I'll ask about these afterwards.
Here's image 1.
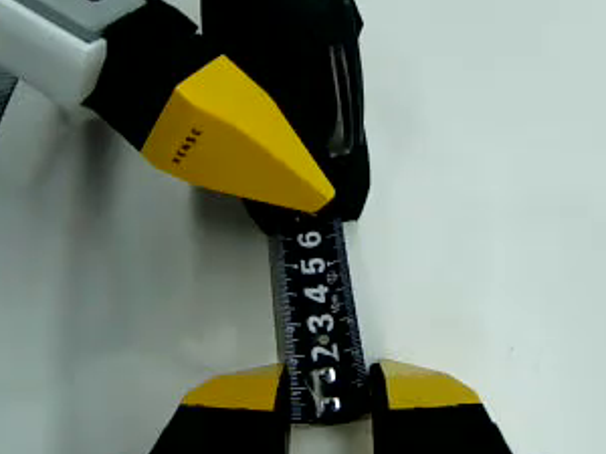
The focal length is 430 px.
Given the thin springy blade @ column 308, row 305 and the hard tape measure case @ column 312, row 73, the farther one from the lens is the thin springy blade.
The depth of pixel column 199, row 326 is 14.5 centimetres.
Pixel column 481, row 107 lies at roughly 17.4 centimetres from the camera.
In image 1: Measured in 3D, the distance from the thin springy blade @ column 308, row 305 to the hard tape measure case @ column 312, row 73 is 6.9 centimetres.
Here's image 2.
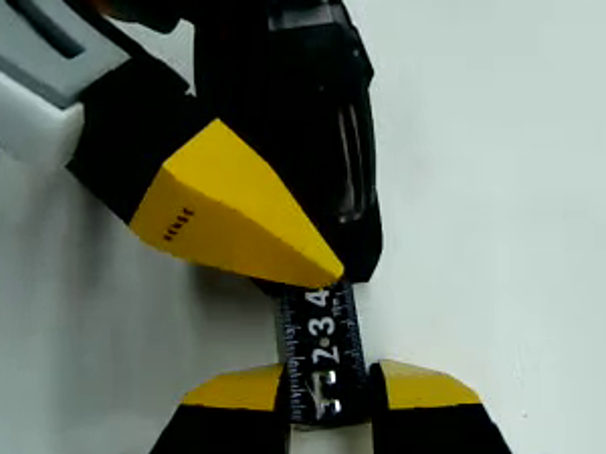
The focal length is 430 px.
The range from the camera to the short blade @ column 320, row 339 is 12.3 centimetres.
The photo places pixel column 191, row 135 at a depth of 8.6 centimetres.
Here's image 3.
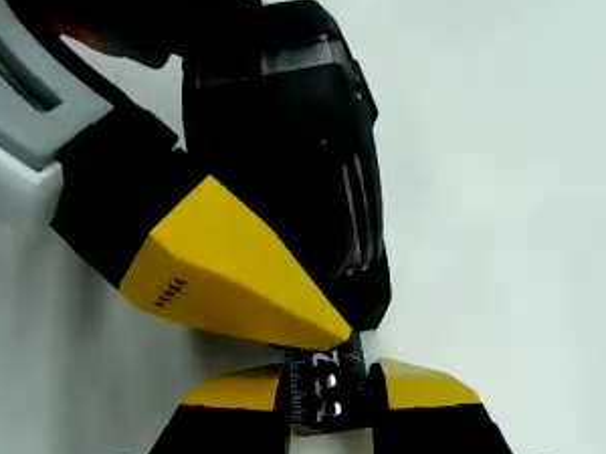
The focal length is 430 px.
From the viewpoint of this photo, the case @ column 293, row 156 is 8.6 centimetres away.
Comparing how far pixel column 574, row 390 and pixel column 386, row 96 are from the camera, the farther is pixel column 386, row 96.
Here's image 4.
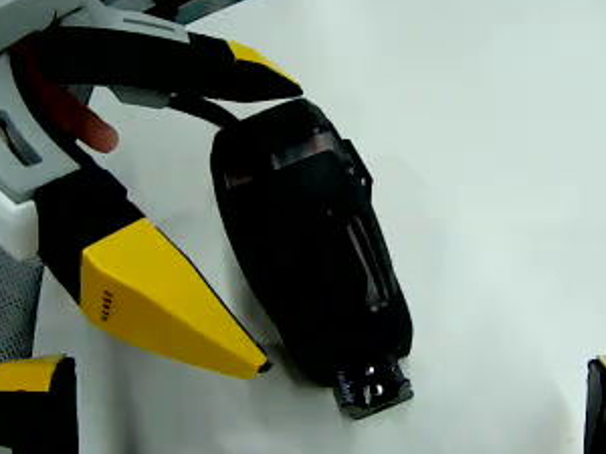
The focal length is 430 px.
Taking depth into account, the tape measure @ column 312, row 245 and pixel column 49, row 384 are 8.1 centimetres apart.
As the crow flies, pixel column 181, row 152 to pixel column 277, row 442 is 19.8 centimetres.
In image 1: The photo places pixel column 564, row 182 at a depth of 15.2 centimetres.
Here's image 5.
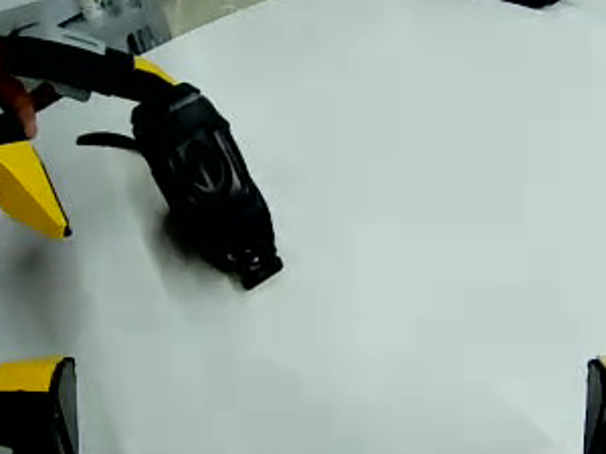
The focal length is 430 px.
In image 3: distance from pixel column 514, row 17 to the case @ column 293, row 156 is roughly 21.6 centimetres
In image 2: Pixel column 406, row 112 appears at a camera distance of 18.1 centimetres.
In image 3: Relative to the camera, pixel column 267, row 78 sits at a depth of 8.8 centimetres.
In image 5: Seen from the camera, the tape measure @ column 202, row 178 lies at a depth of 19.8 centimetres.
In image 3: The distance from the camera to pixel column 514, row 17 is 21.7 centimetres.
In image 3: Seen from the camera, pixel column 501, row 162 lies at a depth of 16.4 centimetres.
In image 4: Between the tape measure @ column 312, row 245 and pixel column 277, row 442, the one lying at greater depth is pixel column 277, row 442.
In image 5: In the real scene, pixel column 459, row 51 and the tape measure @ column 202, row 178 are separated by 27.9 centimetres, point to point.
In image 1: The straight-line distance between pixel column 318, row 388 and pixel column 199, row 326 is 5.0 centimetres.
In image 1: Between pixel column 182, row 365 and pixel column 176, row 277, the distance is 3.4 centimetres.
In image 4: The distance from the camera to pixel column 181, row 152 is 27.9 centimetres.
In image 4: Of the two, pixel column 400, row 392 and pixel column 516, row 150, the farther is pixel column 516, row 150.
